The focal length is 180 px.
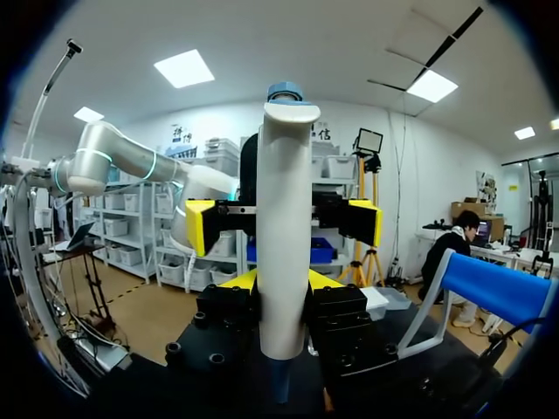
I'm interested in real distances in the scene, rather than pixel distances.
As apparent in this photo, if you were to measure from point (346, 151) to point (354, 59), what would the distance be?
122.6 cm

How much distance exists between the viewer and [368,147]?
5.155ft

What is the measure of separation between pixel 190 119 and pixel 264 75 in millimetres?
1354

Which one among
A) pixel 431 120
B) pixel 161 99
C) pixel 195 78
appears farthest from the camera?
pixel 431 120

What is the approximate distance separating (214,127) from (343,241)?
7.748 feet

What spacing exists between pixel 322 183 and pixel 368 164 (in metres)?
0.647

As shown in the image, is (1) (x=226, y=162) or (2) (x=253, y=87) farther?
(2) (x=253, y=87)

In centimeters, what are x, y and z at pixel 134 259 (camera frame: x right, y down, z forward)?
(-225.7, 84.6, 201.3)

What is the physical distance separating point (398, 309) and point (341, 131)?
233.0cm

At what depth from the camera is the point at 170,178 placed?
1.819ft

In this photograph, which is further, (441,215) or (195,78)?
(441,215)

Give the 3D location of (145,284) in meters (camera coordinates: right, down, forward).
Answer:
(-1.842, 1.074, 1.776)

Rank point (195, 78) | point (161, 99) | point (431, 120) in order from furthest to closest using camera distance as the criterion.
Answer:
point (431, 120) > point (161, 99) > point (195, 78)

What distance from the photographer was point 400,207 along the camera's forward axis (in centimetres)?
226.4

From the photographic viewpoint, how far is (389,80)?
5.271ft

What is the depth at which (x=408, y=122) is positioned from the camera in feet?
7.460

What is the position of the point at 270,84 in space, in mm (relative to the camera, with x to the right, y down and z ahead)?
(-167, -1546, 2019)

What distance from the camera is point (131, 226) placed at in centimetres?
234.2

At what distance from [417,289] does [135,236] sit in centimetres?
424.2

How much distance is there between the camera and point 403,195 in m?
2.267

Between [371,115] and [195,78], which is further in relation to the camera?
[371,115]

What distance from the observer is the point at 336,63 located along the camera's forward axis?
4.974 feet

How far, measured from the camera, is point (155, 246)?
1.854 metres
